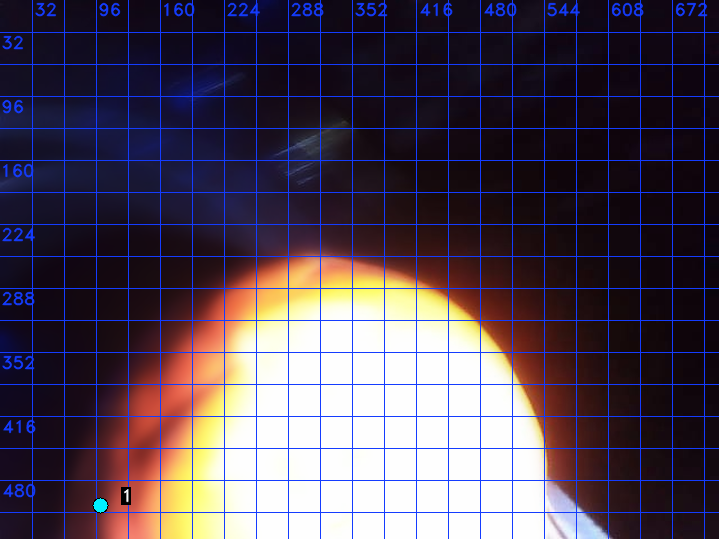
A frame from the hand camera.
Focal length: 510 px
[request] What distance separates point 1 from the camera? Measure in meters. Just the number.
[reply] 0.089
